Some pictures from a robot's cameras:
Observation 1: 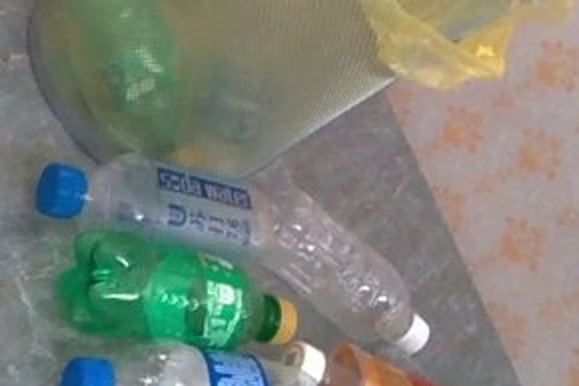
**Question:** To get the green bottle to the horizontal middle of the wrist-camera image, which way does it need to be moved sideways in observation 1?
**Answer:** right

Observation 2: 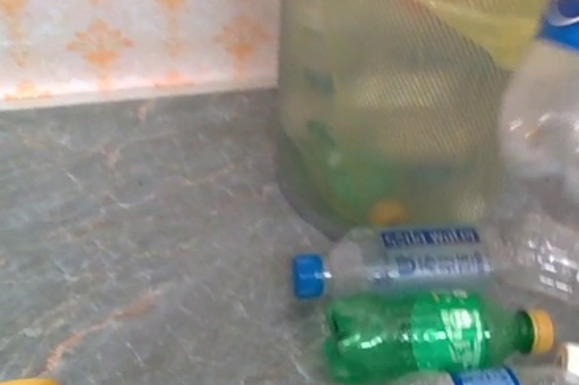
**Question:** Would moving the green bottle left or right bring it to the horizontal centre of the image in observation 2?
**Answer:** left

